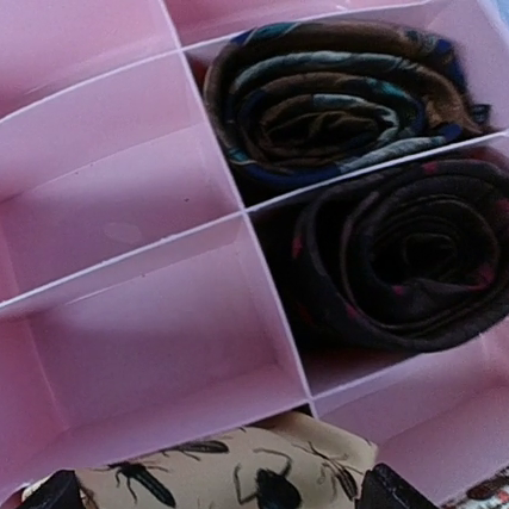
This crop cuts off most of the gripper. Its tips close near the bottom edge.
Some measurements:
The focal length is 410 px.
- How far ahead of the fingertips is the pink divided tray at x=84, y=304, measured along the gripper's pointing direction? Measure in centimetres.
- The pink divided tray at x=84, y=304 is 9.7 centimetres ahead.
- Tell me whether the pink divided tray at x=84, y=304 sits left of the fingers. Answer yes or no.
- yes
